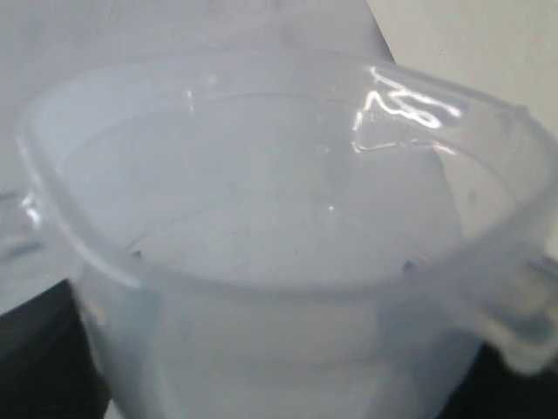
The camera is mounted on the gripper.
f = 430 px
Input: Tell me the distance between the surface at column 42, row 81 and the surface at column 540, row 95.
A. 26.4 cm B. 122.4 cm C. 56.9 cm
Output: C
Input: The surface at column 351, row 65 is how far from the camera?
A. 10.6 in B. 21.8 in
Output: B
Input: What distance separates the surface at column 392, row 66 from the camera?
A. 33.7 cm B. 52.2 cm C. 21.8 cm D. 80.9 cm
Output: B
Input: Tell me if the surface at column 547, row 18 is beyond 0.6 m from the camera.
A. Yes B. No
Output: B
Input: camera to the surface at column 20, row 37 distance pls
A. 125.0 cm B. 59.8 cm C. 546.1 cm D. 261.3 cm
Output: B
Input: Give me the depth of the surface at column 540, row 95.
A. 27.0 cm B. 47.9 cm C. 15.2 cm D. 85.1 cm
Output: A
